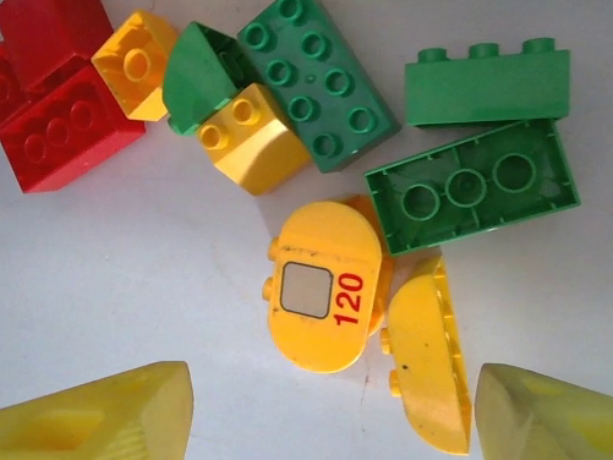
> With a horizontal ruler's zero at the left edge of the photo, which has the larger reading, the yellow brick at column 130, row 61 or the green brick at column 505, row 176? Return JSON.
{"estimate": "the green brick"}
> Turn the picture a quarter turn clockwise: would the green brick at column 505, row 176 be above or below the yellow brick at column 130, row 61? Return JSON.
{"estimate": "below"}
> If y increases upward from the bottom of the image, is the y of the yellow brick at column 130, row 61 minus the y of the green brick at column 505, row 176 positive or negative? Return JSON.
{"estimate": "positive"}
